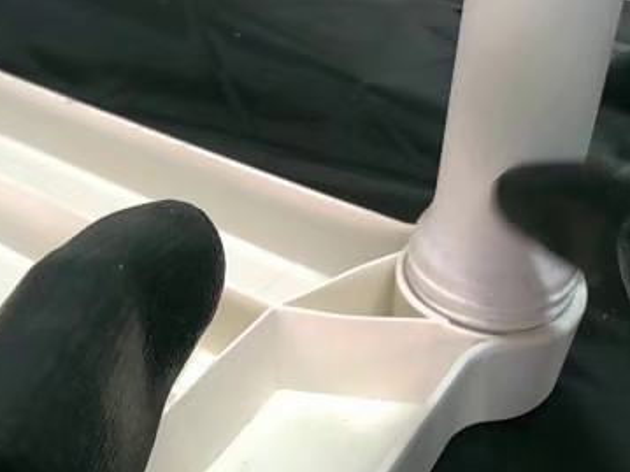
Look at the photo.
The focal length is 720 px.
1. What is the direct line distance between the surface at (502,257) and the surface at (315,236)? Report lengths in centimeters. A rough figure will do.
9 cm
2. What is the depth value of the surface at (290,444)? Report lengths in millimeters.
193 mm
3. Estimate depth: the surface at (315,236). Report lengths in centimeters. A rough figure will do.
25 cm
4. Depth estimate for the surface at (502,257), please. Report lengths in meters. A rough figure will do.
0.18 m
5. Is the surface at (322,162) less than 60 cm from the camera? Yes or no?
yes
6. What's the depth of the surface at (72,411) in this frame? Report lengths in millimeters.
63 mm
